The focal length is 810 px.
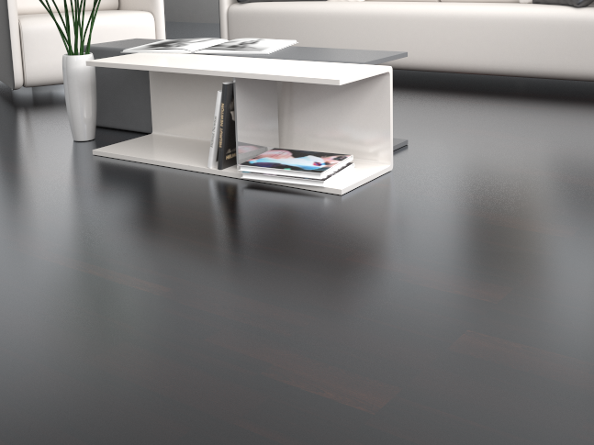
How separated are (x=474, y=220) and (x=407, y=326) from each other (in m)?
0.60

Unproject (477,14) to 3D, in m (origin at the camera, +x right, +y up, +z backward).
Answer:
(0.85, 0.97, -3.69)

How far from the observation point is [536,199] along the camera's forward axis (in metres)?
2.10

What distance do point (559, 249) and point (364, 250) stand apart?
0.42 m

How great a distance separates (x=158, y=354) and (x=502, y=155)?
1.52 m

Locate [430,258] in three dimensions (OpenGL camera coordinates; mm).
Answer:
(282, -74, -1736)

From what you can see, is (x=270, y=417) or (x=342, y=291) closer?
(x=270, y=417)

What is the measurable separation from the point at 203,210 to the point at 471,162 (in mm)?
871

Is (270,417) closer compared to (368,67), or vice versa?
(270,417)

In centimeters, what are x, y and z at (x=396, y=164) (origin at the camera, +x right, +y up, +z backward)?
(30, 18, -247)

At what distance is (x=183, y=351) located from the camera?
4.53 feet

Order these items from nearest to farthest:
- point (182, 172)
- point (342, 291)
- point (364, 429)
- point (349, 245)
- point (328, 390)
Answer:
point (364, 429)
point (328, 390)
point (342, 291)
point (349, 245)
point (182, 172)

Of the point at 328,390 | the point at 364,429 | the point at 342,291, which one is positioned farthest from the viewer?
the point at 342,291

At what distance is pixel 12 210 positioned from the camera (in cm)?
215

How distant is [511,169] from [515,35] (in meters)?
1.46

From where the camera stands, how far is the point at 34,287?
166 cm

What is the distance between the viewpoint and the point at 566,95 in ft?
11.5

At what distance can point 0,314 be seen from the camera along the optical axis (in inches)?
60.8

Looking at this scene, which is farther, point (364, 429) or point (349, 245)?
point (349, 245)

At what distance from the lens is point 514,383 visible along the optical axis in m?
1.25

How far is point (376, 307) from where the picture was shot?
4.97 ft

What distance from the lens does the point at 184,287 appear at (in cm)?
163

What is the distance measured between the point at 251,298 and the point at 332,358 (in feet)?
0.92
